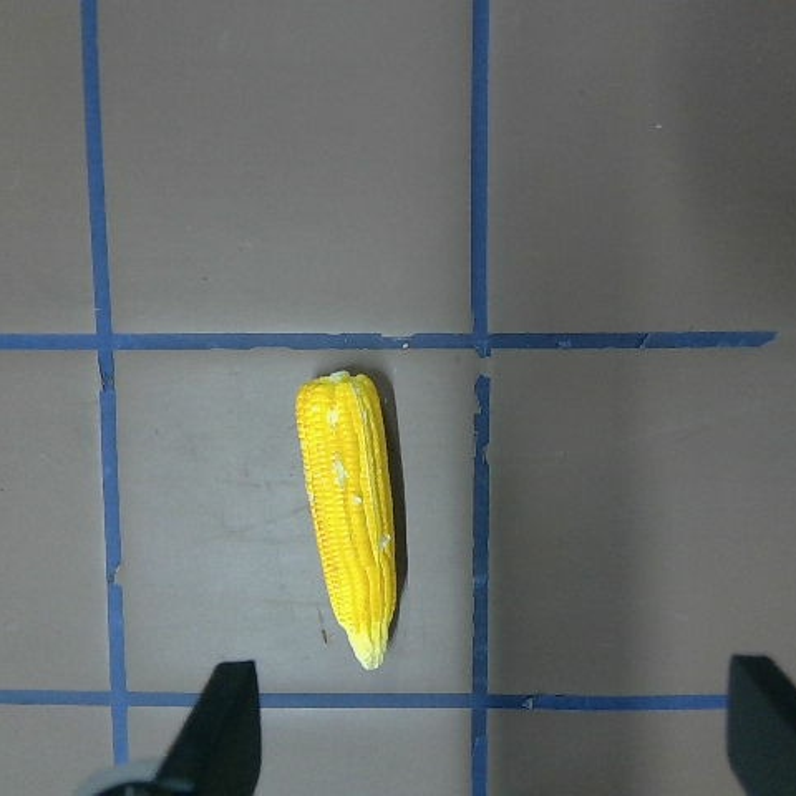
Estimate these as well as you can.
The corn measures 4.7 cm across.
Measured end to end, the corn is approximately 18.5 cm.
